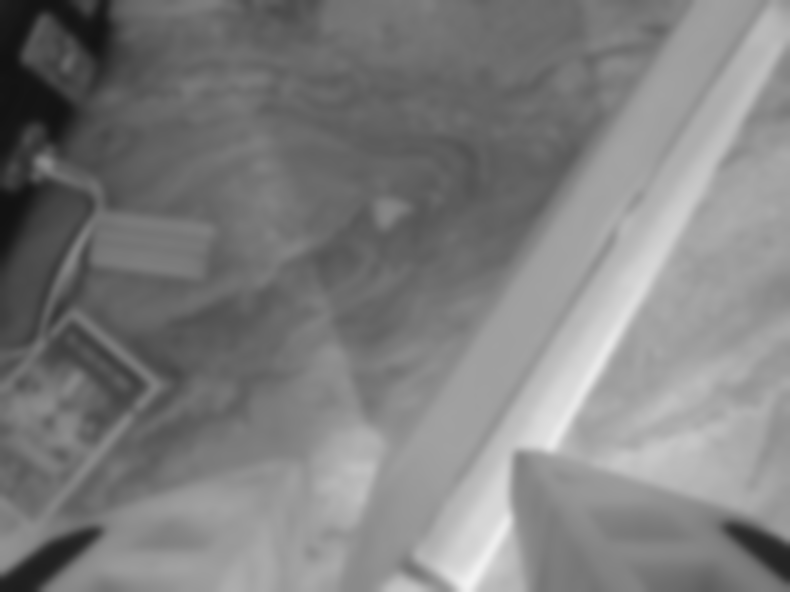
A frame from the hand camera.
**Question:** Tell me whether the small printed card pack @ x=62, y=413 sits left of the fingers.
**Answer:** Yes

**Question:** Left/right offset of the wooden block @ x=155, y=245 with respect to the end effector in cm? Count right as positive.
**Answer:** -12.9

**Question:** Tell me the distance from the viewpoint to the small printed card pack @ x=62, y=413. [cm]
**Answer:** 23.0

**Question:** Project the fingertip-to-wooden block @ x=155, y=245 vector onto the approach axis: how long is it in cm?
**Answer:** 16.3

